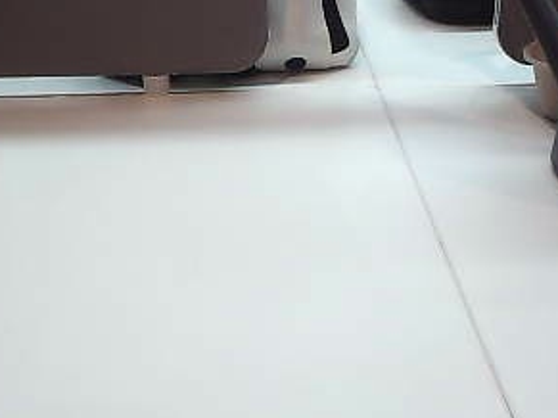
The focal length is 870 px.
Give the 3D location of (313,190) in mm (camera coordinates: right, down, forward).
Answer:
(23, -12, 584)

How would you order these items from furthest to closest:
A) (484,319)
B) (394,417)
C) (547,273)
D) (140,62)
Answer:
1. (140,62)
2. (547,273)
3. (484,319)
4. (394,417)

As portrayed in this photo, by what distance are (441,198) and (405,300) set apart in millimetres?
130

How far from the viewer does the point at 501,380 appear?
400 mm

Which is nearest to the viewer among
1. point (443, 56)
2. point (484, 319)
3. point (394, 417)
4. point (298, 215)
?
point (394, 417)

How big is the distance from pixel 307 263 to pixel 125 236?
0.379 feet

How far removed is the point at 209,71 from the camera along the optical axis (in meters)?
0.764

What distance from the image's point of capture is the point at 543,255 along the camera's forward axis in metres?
0.502

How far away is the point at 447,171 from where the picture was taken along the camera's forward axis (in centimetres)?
61.0

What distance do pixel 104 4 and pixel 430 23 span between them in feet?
1.334

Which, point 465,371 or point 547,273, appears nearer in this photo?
point 465,371

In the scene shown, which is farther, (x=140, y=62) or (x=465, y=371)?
(x=140, y=62)

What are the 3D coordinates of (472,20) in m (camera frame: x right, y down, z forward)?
(0.215, -0.210, 0.966)

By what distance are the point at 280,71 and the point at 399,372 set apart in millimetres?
470

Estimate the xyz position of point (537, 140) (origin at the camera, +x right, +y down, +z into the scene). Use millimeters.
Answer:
(194, -51, 659)

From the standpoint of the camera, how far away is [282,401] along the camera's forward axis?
1.270 feet

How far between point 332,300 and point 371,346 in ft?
0.148

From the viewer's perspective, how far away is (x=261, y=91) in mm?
774

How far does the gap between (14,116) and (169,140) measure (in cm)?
15.1

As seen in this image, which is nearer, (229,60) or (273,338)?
(273,338)

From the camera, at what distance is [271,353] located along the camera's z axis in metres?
0.420

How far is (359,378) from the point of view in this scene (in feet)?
1.319

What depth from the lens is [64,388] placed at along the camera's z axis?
15.69 inches
